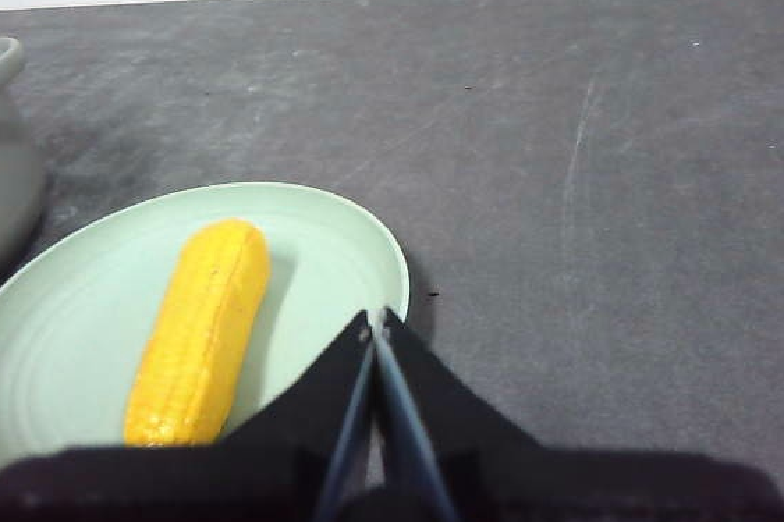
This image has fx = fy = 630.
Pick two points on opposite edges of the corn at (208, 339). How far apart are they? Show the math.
True span ≈ 3.8 cm
Endpoints: (157, 322), (244, 351)
Apparent span = √((244 - 157)² + (351 - 322)²) = 92 px
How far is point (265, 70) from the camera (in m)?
0.590
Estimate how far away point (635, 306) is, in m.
0.293
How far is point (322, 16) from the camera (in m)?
0.709
